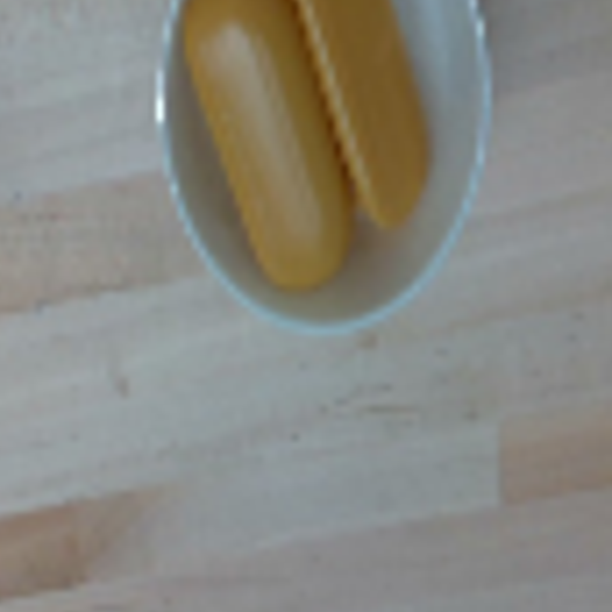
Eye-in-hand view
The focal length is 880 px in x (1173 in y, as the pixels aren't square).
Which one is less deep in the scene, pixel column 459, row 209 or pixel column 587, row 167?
pixel column 459, row 209
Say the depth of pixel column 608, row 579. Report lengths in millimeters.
421
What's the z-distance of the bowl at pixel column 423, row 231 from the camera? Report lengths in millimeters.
315
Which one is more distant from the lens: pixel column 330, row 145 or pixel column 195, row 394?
pixel column 195, row 394
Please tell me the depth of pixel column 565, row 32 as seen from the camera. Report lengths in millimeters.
333
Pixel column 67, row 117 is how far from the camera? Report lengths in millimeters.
345
